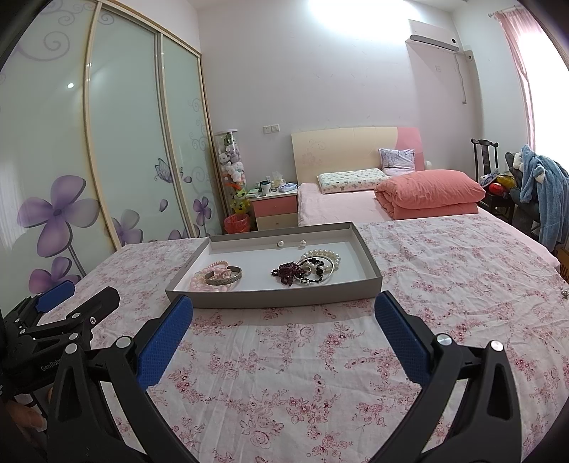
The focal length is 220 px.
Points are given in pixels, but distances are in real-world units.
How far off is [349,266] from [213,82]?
2.519 meters

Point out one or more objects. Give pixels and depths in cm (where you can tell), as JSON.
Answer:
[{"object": "metal bangle", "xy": [224, 276]}, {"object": "shallow grey cardboard tray", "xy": [270, 297], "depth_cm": 28.0}]

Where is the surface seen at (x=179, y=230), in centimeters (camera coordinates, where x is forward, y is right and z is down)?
(157.6, -81.6, -0.4)

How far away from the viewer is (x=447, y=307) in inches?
8.56

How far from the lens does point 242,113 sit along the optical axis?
6.864ft

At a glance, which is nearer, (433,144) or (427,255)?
(427,255)

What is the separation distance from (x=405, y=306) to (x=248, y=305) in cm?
21.4

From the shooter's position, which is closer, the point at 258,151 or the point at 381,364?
the point at 381,364

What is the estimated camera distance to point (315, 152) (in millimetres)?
2139

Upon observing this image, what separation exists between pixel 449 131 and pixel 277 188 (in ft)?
7.422

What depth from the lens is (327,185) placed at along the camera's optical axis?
6.088ft

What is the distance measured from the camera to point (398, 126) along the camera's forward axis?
78.24 inches

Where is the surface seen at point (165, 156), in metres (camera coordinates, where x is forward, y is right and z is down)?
(1.412, -0.896, -0.561)

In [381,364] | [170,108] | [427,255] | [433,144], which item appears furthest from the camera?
[433,144]

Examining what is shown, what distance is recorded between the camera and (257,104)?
2.048m

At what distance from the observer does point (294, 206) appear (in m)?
2.081

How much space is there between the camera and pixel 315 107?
6.629 ft

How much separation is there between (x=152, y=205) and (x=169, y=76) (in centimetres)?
114.1
